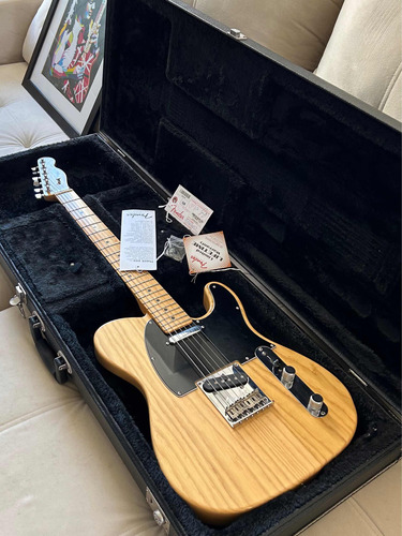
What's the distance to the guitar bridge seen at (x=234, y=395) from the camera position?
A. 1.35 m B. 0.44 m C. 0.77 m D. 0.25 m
A
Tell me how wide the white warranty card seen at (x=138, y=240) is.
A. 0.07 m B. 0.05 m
A
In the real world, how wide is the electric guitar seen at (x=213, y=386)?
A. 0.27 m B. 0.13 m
A
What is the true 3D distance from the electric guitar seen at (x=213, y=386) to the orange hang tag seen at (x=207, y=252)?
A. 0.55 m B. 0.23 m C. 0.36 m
C
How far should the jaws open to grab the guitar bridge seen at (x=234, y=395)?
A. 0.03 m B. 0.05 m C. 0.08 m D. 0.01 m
C
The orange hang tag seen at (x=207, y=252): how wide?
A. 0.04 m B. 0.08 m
B
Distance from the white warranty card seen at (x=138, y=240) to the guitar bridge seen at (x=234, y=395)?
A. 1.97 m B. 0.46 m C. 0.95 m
B
